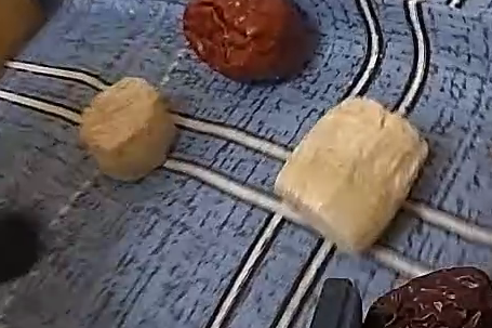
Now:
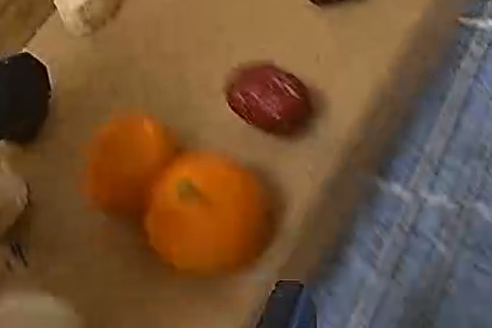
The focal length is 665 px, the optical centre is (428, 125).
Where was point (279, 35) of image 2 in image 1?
out of view
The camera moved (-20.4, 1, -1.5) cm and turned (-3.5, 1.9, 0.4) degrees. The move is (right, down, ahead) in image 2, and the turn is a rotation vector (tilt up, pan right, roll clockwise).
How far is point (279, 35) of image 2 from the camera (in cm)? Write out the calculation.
Match in image 1: out of view, so can't triangulate
Depth by eye ≈ 24.4 cm
